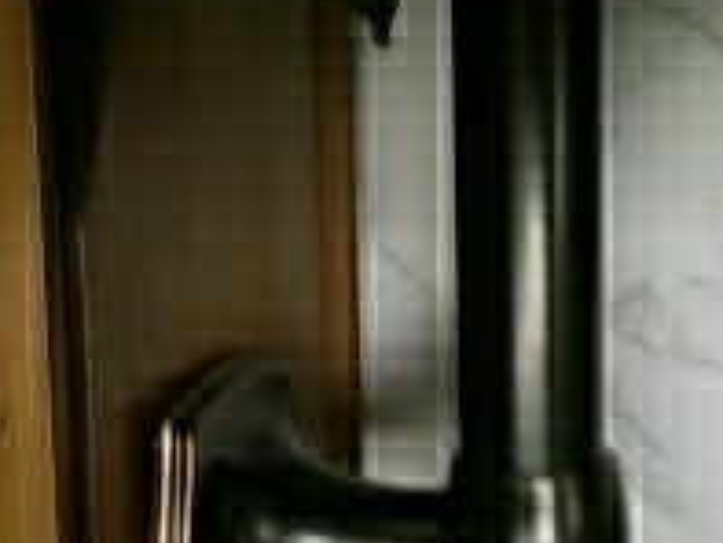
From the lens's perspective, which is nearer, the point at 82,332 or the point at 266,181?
the point at 82,332

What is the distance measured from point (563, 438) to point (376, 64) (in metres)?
0.112

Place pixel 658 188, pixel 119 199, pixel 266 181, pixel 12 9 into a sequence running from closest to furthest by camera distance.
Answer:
pixel 12 9 → pixel 119 199 → pixel 266 181 → pixel 658 188

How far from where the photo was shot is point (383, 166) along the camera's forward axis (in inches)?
9.64

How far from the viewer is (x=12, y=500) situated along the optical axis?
129 millimetres

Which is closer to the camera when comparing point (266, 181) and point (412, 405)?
point (266, 181)

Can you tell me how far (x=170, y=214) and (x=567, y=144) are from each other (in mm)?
56

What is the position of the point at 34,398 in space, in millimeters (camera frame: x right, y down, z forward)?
(-36, 14, 127)

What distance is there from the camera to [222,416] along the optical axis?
6.52 inches

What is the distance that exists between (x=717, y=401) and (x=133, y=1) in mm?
148

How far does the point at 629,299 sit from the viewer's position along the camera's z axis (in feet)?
0.773

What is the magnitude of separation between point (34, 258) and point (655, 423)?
152 millimetres

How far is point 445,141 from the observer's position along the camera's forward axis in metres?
0.241

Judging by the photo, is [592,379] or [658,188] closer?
[592,379]

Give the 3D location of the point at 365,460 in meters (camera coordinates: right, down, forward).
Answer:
(0.001, 0.042, 0.252)

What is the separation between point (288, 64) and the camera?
20.6 cm

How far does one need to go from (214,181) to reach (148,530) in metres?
0.053

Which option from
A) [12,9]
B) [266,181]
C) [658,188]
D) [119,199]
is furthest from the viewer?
[658,188]

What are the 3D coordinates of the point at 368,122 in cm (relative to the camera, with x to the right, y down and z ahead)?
(0.2, -3.2, 24.4)

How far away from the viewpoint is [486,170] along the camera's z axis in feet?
0.511

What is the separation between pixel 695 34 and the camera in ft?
0.740

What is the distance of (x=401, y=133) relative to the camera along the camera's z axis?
9.58 inches

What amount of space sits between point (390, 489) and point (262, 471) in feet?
0.064
